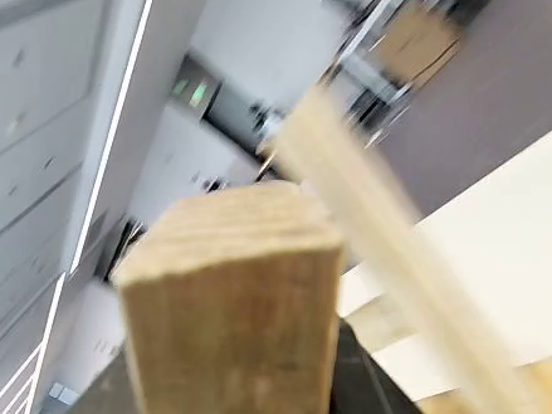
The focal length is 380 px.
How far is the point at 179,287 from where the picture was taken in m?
0.05

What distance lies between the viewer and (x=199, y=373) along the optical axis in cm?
5.0

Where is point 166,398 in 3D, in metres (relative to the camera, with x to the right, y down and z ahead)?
(-0.016, 0.027, 0.051)

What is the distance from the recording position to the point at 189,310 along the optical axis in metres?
0.05

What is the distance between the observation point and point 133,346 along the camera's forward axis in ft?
0.17

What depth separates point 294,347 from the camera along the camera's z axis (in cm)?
5.1

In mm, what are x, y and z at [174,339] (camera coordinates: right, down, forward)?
(-14, 18, 50)

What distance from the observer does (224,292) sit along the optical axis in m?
0.05

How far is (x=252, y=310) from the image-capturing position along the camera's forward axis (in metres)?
0.05

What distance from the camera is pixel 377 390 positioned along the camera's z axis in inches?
2.48

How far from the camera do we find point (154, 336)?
0.05 metres

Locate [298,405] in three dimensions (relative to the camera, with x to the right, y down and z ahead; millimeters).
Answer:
(3, 29, 52)
